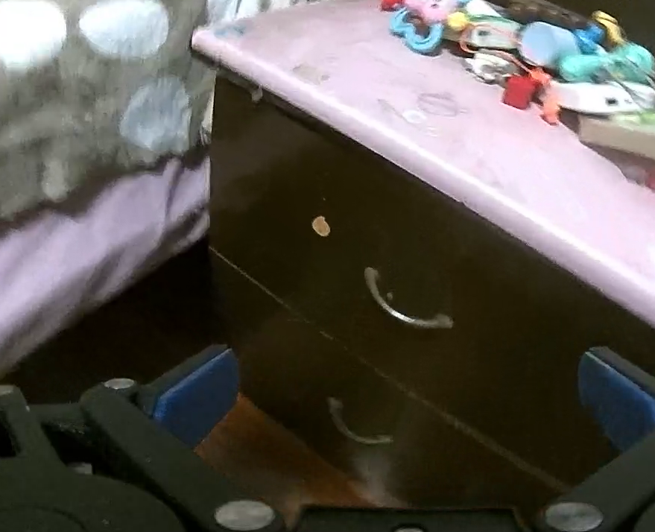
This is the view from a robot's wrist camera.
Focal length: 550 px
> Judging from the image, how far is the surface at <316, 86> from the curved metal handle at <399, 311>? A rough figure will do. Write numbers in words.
eighteen centimetres
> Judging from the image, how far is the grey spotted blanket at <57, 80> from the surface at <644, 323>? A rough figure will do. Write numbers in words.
forty-five centimetres
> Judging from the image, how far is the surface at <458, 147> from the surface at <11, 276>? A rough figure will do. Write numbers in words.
thirty-seven centimetres
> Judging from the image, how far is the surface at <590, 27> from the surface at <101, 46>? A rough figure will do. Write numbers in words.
forty-one centimetres
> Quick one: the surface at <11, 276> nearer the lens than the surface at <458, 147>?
no
